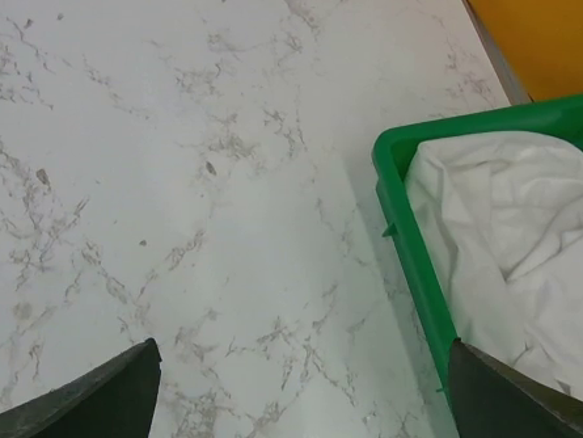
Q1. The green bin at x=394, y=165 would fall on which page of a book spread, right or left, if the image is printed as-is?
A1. Right.

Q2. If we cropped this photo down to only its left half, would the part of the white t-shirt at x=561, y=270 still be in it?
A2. No.

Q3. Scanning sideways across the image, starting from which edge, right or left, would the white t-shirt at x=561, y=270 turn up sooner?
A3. Right.

